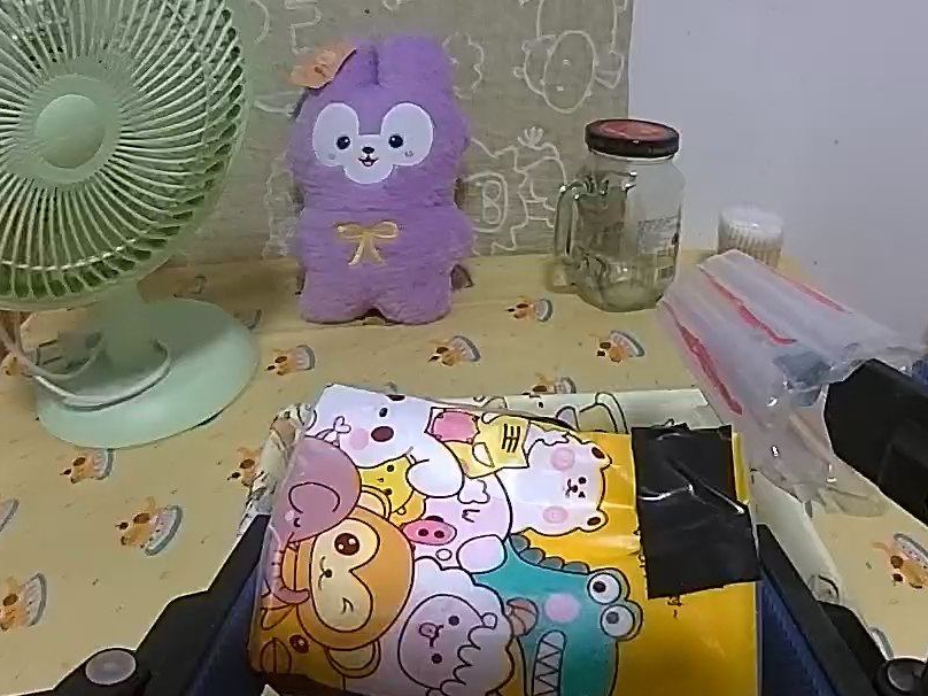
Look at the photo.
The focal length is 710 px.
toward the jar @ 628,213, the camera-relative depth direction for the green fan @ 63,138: farther
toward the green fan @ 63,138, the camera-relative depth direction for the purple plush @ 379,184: closer
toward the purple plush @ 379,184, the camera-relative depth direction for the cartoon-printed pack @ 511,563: farther
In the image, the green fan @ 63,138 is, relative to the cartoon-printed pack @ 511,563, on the left.
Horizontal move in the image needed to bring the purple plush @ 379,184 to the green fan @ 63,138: left.
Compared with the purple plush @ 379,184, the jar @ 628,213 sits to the right in the photo.
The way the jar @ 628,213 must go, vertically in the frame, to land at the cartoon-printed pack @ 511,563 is down.
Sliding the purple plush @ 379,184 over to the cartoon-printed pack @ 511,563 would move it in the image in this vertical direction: down.
